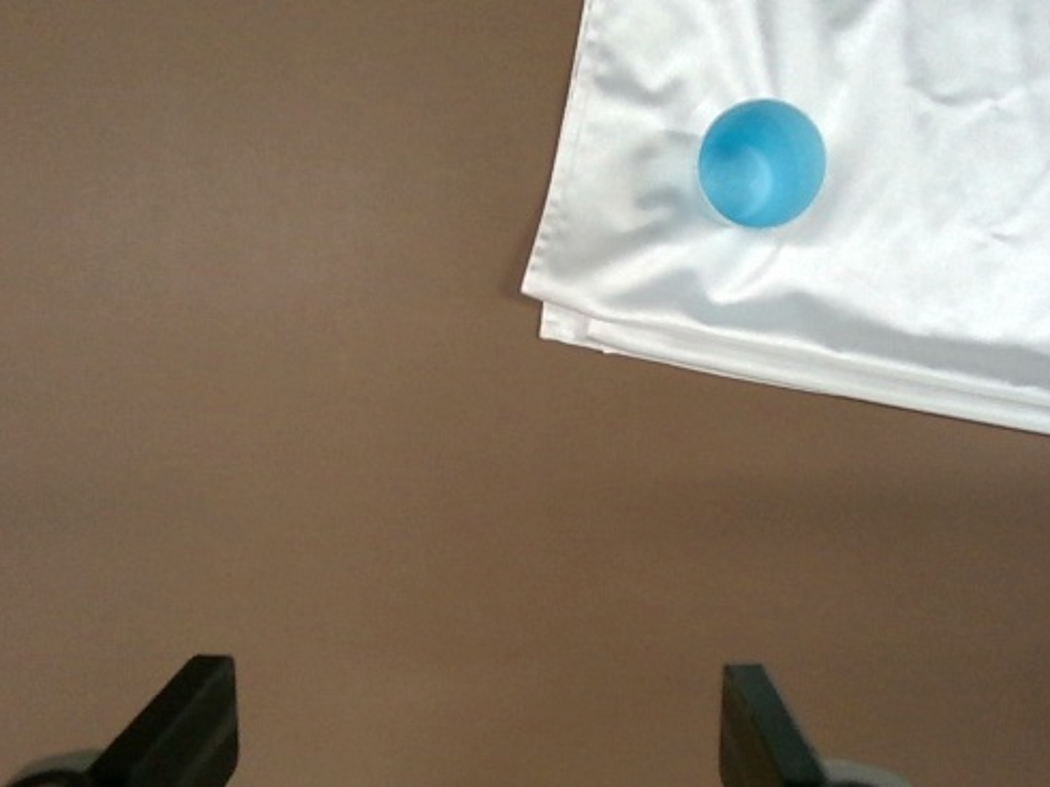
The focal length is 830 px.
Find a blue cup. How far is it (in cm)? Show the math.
Position in the image: (762, 159)
Opposite edges: (698, 164), (824, 164)
Size in pixels = 824 - 698 = 126 px
Real size ≈ 7.3 cm
Depth = focal length * real size / size in pixels = 830 * 7.3 / 126 = 48.1 cm
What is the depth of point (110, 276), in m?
0.58
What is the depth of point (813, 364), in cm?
57.2
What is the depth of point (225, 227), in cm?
57.8
